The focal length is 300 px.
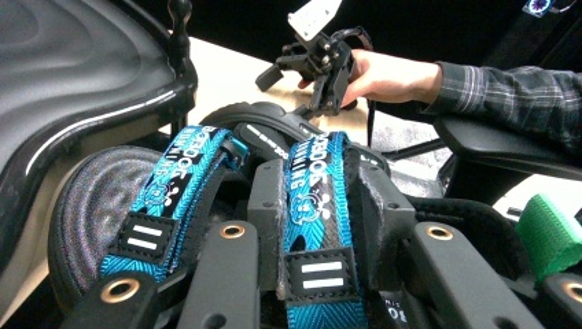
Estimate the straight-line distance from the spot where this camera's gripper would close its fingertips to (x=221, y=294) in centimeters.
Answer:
6.6

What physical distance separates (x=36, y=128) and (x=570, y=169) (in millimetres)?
564

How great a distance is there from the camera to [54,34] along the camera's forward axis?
0.628 feet

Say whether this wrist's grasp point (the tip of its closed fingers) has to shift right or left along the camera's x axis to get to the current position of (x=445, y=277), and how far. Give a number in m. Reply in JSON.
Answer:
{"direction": "right", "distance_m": 0.019}

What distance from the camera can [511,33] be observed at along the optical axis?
1086 mm

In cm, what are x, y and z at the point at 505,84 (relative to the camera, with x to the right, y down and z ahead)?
(27.4, -10.1, 37.4)

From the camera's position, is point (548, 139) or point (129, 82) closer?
point (129, 82)

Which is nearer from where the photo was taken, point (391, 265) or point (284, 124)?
point (391, 265)

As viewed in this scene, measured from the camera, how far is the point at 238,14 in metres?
1.23

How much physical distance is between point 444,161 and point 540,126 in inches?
51.17

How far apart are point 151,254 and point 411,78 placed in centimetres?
38.1

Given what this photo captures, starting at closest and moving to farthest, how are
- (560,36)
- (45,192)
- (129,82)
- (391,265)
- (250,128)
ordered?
(391,265)
(45,192)
(129,82)
(250,128)
(560,36)

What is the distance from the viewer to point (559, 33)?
1023 mm

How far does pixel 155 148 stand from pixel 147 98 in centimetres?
11.4

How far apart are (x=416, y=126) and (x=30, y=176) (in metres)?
1.76

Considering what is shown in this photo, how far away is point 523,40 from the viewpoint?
1.08 m

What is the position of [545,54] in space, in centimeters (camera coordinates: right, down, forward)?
(92.6, -39.8, 106.6)

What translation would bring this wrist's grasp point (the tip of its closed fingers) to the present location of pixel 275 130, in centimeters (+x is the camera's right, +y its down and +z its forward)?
(-2.3, -3.5, 14.1)

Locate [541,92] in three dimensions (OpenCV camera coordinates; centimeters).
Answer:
(31.1, -8.8, 36.4)

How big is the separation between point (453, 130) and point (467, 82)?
0.204 feet

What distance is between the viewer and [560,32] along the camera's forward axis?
1020 millimetres

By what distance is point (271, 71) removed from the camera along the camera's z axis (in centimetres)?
42.1

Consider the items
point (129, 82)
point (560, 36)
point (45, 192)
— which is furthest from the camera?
point (560, 36)

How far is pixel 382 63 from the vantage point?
1.242ft

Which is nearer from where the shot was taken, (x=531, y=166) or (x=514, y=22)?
(x=531, y=166)

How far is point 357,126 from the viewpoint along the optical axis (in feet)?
1.42

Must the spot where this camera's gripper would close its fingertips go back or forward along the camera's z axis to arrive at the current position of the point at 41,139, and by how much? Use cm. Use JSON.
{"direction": "forward", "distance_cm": 3.1}
